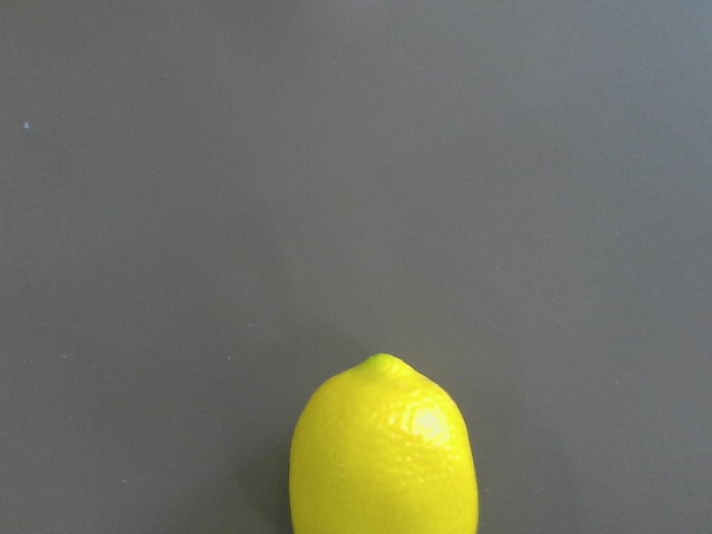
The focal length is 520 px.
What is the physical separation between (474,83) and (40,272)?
0.703 feet

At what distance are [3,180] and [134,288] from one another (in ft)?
0.262

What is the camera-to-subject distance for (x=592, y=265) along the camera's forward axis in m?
0.230

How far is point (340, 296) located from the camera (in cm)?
22.9

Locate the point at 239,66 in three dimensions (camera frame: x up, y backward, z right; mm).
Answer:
(95, -241, -54)

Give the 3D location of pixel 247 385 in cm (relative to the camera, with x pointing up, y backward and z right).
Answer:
(-5.0, -22.5, -4.7)

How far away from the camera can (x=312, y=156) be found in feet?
0.774

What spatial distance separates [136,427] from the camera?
0.732ft

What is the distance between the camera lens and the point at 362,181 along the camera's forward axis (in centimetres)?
23.4

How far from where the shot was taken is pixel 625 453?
221mm

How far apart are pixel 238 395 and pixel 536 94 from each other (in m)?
0.191

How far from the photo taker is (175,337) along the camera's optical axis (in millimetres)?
227

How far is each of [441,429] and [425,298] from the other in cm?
6.9

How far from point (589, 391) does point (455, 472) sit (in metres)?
0.088

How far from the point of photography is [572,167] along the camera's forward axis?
0.234 meters

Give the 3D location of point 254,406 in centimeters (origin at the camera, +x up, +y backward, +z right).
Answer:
(-5.9, -22.4, -4.4)

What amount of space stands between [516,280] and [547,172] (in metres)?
0.051

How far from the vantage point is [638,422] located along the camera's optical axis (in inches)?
8.75
